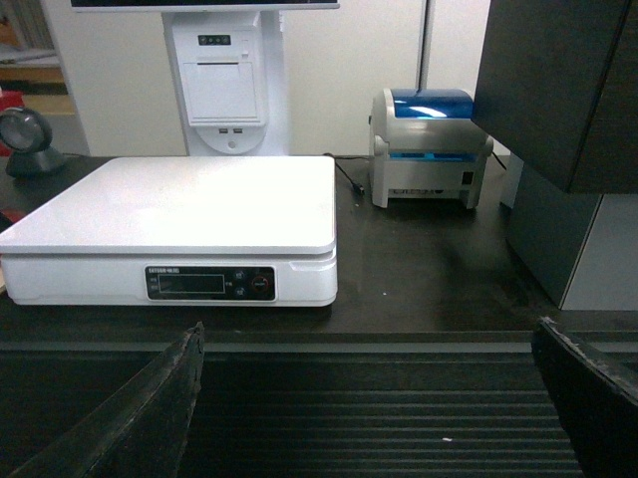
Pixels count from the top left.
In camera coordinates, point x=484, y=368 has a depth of 44 centimeters.
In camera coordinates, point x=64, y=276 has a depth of 41 centimeters.
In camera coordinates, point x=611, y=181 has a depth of 32 centimeters.
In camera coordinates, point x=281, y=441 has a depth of 49 centimeters.
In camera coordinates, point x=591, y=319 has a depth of 43 centimeters.
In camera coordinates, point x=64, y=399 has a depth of 46 centimeters.
